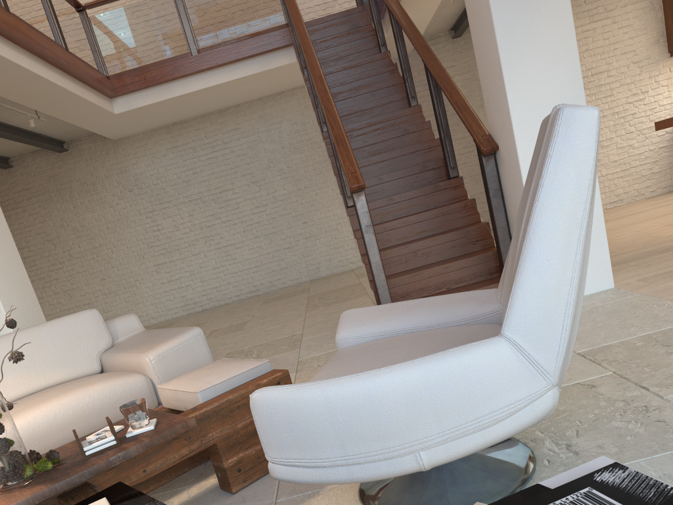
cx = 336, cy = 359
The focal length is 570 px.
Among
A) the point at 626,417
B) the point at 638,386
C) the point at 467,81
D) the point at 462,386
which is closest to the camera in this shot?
the point at 462,386

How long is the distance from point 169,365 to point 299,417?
5.82 feet

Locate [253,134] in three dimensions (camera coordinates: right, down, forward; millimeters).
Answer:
(-1281, -3464, 8829)

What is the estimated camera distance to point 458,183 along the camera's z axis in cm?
475

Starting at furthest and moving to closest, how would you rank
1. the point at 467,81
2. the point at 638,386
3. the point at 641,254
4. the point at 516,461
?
the point at 467,81 > the point at 641,254 > the point at 638,386 > the point at 516,461

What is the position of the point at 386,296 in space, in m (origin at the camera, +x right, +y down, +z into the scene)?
(0.35, -0.44, 4.01)

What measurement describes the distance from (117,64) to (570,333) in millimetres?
7681

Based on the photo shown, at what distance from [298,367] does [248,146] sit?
6.13 meters

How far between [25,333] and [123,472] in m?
1.78

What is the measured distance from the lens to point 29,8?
5.53 m

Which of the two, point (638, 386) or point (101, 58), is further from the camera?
point (101, 58)

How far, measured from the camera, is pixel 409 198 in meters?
4.77

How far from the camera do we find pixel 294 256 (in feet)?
30.5

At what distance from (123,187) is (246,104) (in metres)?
2.30

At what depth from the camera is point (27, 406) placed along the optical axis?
270 centimetres

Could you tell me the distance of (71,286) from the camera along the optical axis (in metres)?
9.30

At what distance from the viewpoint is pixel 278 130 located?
8.83 meters

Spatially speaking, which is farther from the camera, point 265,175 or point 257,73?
point 265,175

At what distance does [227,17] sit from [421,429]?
294 inches

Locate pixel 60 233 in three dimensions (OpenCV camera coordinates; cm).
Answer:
(-438, -199, 910)

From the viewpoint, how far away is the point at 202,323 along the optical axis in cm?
769

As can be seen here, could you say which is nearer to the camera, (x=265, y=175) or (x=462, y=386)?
(x=462, y=386)

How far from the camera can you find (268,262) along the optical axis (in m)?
9.30
